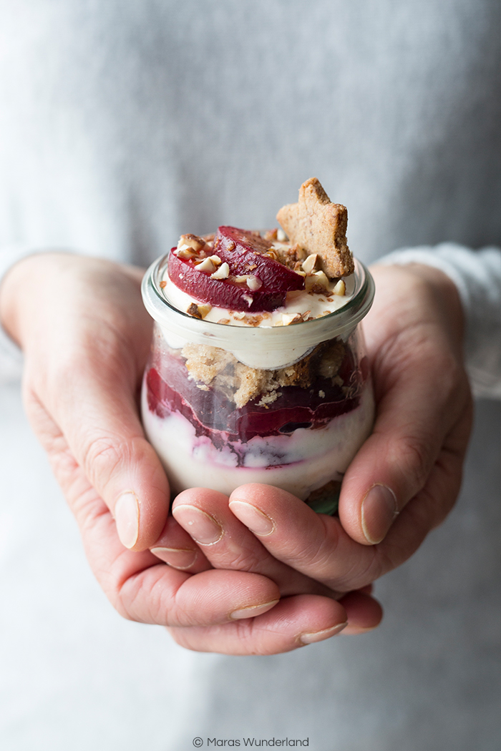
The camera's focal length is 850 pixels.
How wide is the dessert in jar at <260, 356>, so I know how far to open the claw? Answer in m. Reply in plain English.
Measured across, the dessert in jar at <260, 356> comes to 0.065 m.

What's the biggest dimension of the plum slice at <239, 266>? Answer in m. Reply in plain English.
A ruler laid along the plum slice at <239, 266> would read about 0.040 m.

